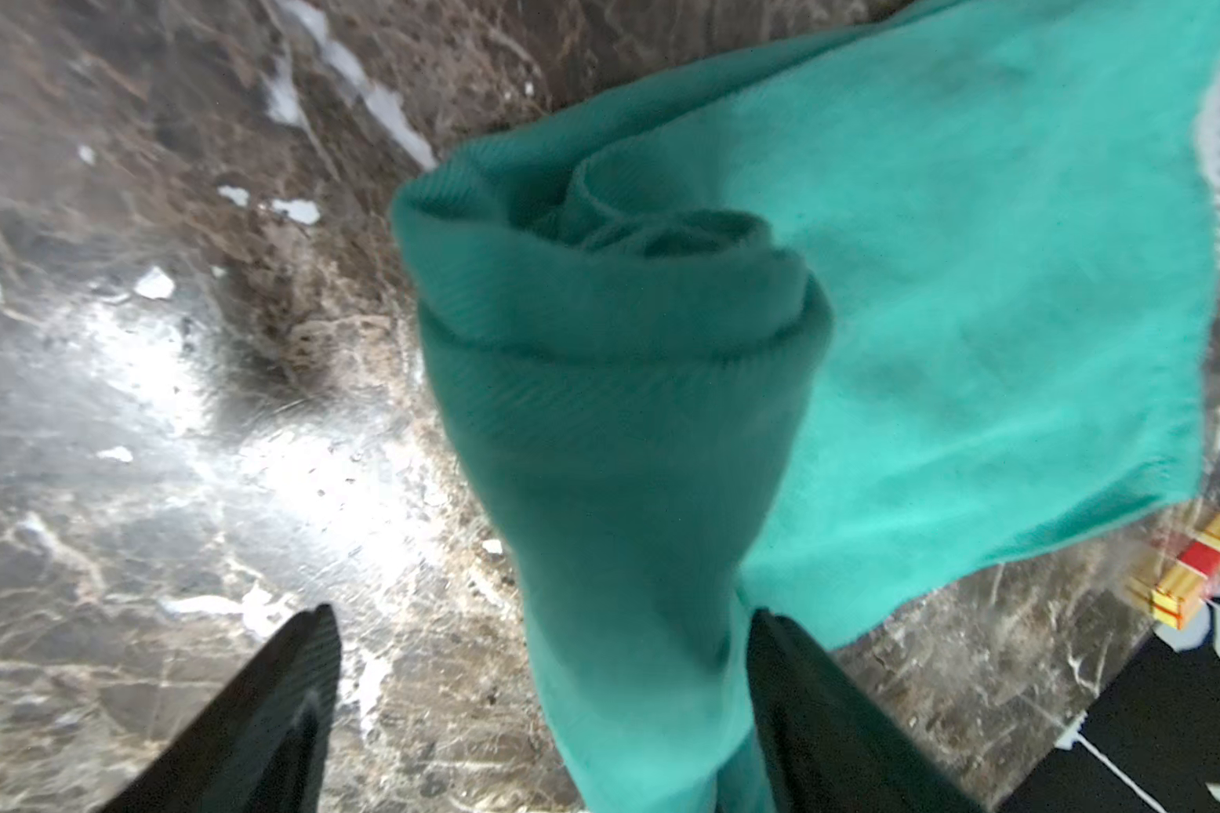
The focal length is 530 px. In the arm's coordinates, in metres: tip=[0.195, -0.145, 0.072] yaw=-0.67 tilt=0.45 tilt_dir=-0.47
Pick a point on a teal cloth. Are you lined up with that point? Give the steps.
Teal cloth: at (915, 199)
Where the gripper would land: (464, 458)
Gap right in the image: about 0.134 m
Gap up in the image: about 0.061 m
Image right, in the arm's axes = (cos(yaw), sin(yaw)) = (cos(-0.67), sin(-0.67)) = (0.784, -0.621)
Image up, in the arm's axes = (-sin(yaw), cos(yaw)) = (0.621, 0.784)
Move = gap right * image right + gap up * image up = 0.134 * (0.784, -0.621) + 0.061 * (0.621, 0.784) = (0.143, -0.035) m
Goal = tip + move = (0.195, -0.145) + (0.143, -0.035) = (0.338, -0.180) m
Length of the move = sqrt(0.143^2 + (-0.035)^2) = 0.147 m
Lined up (within 0.02 m)? 0.147 >= 0.02, so no
